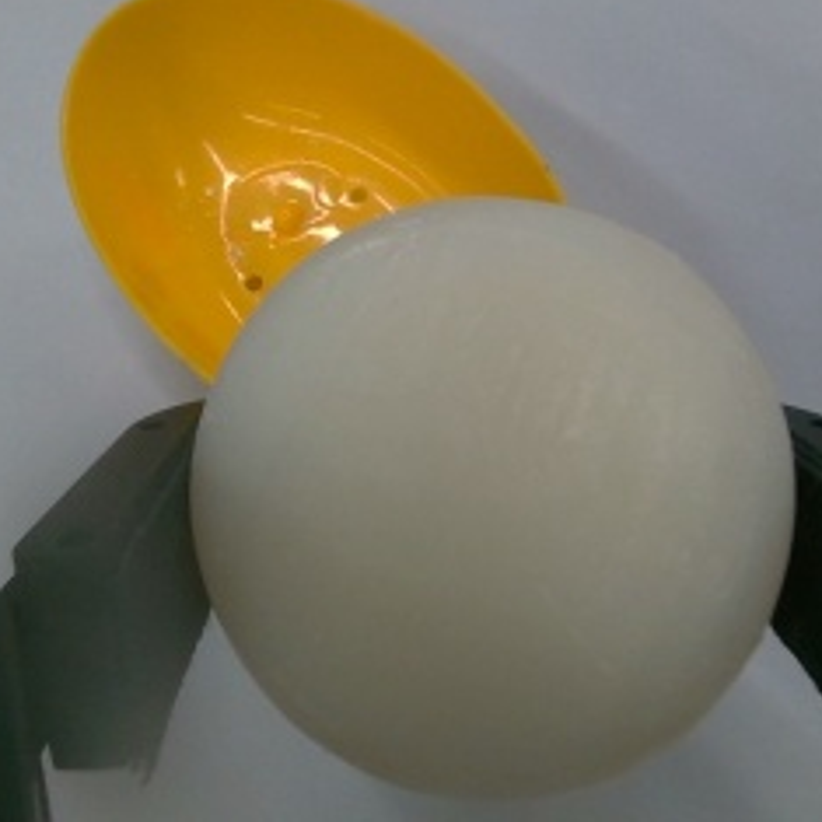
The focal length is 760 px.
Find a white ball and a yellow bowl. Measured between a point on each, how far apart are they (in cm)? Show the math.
White ball: at (494, 508), depth ≈ 6.4 cm
Yellow bowl: at (285, 155), depth ≈ 17.8 cm
Difference across the image ≈ 7.6 cm
Depth difference = 17.8 − 6.4 = 11.4 cm
Total distance = √(difference across the image² + depth difference²) = √(7.6² + 11.4²) = 13.7 cm
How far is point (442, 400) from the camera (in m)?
0.065
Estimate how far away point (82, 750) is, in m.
0.068
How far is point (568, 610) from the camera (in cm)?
6.3
